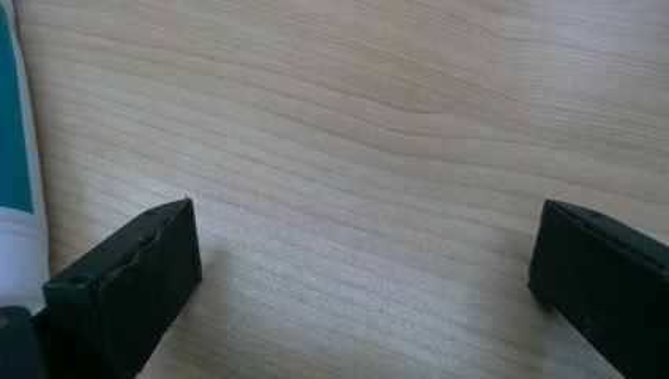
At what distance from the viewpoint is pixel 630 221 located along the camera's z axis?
0.365 ft

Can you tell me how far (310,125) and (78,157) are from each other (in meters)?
0.081

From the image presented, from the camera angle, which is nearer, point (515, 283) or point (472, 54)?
point (515, 283)

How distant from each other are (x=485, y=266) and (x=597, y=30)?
0.118m

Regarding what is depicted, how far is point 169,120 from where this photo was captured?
123mm

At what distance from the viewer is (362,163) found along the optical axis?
0.118 meters

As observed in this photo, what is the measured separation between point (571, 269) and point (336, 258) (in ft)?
0.197

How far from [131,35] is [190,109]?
0.050m

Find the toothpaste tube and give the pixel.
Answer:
[18,158]

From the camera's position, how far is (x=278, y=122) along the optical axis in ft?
0.402

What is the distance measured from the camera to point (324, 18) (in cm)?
14.6

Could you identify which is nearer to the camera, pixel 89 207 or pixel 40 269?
pixel 40 269

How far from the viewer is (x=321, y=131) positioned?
12.1 cm

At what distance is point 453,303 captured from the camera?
0.100 meters

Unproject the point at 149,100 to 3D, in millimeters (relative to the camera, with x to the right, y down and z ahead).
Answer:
(-69, -33, 126)

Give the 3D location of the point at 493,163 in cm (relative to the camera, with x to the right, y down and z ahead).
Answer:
(5.5, -0.9, 11.9)

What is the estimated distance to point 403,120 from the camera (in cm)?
12.3

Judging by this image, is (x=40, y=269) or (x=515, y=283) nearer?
(x=40, y=269)
